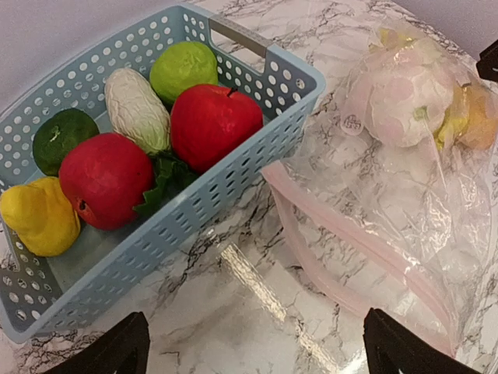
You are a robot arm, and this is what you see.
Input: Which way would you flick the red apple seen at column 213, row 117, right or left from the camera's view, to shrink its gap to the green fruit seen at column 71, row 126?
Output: left
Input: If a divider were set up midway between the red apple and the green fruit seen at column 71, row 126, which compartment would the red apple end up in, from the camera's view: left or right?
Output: right
